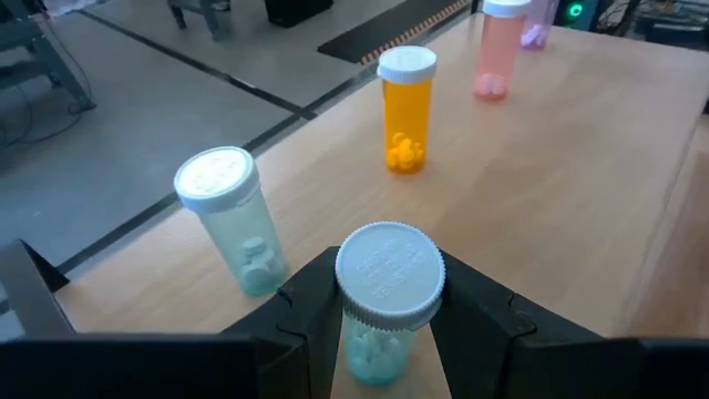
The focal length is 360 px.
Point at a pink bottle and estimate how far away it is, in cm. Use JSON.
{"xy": [501, 49], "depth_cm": 22.5}
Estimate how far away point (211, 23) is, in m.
3.01
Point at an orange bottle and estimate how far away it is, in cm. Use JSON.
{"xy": [407, 61], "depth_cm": 16.4}
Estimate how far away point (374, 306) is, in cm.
8.1
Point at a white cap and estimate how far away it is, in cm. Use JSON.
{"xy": [390, 267], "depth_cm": 8.7}
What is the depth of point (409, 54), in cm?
16.7
